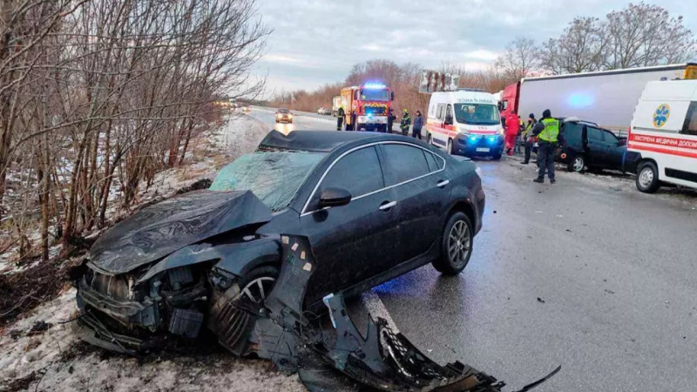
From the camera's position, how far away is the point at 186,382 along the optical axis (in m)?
2.96

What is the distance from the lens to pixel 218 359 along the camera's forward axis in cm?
322

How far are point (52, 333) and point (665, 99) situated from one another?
1255 cm

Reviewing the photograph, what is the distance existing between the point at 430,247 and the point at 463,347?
1.32 meters

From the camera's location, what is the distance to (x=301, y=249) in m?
3.43

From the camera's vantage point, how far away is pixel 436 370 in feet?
9.28

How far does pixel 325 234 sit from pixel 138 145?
249 inches

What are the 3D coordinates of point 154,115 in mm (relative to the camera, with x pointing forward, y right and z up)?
(7988, -3482, 1448)

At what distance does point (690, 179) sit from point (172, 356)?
443 inches

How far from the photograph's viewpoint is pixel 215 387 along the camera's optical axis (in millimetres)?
2934

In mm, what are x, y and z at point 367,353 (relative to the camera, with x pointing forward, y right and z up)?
(2992, 126, -1058)

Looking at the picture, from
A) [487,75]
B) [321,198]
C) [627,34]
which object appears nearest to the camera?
[321,198]

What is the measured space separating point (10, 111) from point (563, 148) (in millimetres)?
14571

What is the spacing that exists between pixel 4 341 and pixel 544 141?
486 inches

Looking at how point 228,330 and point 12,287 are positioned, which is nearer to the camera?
point 228,330

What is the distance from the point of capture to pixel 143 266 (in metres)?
3.01

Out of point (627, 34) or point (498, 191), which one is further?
point (627, 34)

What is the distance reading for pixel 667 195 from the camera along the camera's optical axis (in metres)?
10.9

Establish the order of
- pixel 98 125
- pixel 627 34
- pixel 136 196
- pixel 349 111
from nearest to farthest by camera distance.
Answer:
pixel 98 125, pixel 136 196, pixel 349 111, pixel 627 34

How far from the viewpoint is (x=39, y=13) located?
4.45 meters

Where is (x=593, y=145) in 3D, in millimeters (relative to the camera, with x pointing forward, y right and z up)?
(14289, 7880, 1610)

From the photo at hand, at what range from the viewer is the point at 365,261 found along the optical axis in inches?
157

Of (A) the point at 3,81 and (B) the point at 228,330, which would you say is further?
(A) the point at 3,81
